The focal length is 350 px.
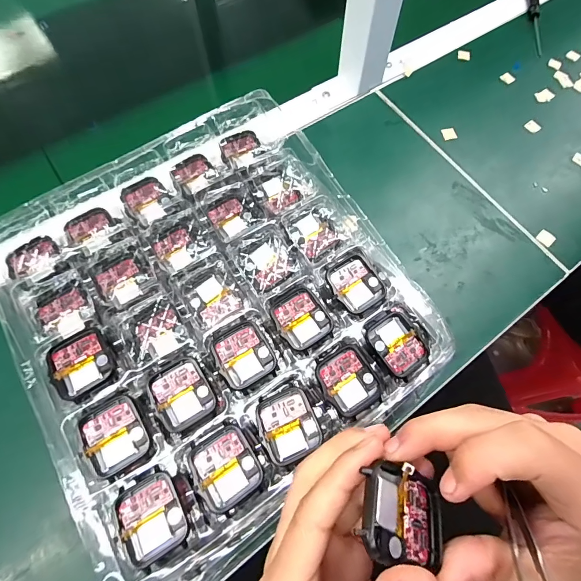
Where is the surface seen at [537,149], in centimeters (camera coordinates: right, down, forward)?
(29.0, -16.7, 38.2)

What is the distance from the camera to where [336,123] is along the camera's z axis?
0.397 m

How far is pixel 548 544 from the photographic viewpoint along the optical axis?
0.153 meters

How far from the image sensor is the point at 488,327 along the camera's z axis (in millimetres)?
312

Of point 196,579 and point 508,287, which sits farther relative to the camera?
point 508,287

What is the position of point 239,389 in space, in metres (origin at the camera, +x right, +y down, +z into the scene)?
(-0.035, 0.068, 0.250)

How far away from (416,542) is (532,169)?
0.397 m

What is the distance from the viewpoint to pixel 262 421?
242 mm

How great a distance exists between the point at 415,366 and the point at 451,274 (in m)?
0.121

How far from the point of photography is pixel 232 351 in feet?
0.846

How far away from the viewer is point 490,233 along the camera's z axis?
343 millimetres

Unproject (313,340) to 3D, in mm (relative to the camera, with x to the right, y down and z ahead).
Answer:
(18, 36, 261)

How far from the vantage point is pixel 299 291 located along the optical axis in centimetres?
27.2

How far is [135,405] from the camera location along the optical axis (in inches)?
9.72

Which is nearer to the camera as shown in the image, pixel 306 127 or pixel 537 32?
pixel 306 127

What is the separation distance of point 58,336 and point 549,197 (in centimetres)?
48.0

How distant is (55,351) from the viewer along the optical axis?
0.260 metres

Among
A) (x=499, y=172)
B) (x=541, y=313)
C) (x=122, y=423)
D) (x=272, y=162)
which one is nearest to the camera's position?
(x=122, y=423)

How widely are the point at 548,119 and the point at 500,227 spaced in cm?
17.6

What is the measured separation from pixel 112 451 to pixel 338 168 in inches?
12.60

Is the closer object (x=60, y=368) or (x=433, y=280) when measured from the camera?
(x=60, y=368)

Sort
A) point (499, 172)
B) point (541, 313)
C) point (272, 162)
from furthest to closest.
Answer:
point (541, 313)
point (499, 172)
point (272, 162)

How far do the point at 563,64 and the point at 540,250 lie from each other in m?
0.297
